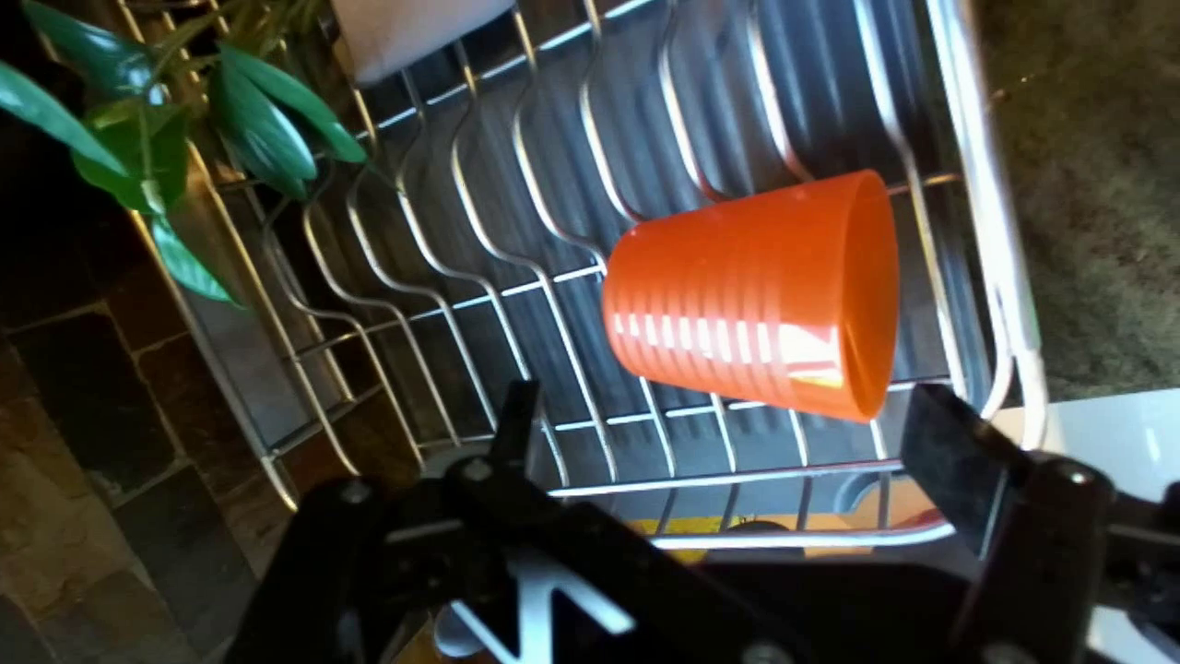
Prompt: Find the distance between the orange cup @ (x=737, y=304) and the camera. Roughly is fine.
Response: 8 inches.

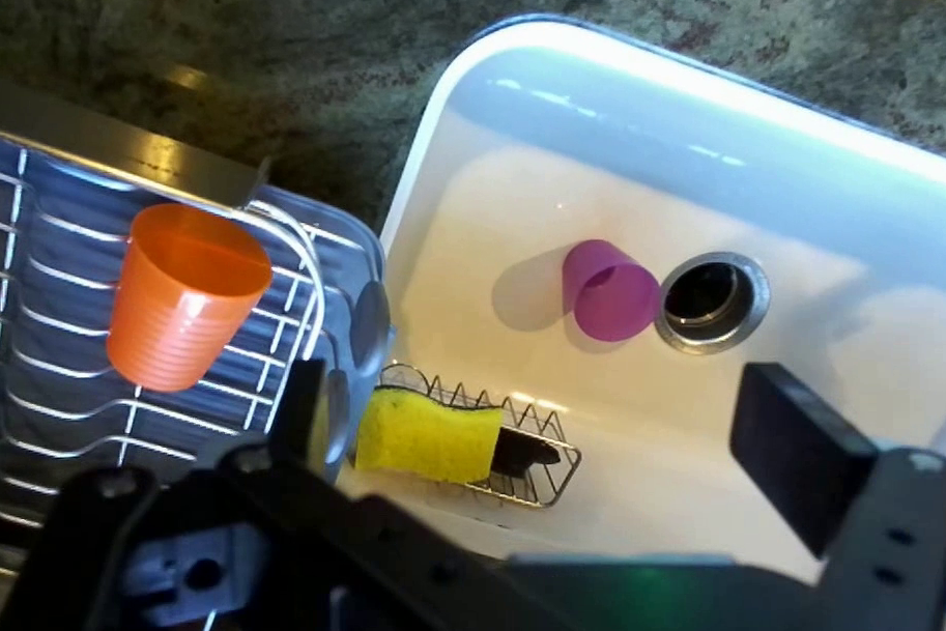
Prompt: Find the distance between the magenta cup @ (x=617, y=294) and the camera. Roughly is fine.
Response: 27 inches.

